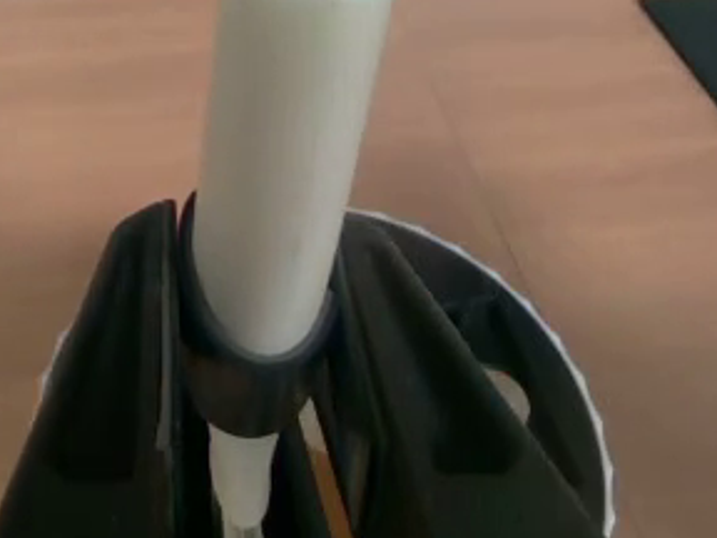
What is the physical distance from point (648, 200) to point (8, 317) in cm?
39.3

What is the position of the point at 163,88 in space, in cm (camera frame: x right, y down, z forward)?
(-13.0, -12.0, 52.1)

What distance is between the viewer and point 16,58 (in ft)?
1.678

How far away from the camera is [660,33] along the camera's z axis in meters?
0.657

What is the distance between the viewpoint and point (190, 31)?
1.840ft

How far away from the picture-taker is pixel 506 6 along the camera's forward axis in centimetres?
64.5

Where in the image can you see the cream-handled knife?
(285, 138)

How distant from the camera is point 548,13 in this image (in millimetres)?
650

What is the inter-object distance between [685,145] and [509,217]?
15.1 cm

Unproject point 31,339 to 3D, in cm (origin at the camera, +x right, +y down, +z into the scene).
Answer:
(-16.9, 3.7, 39.5)

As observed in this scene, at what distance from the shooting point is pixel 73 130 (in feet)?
1.588

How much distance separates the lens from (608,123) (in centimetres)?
58.5

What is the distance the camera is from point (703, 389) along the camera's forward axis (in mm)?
471
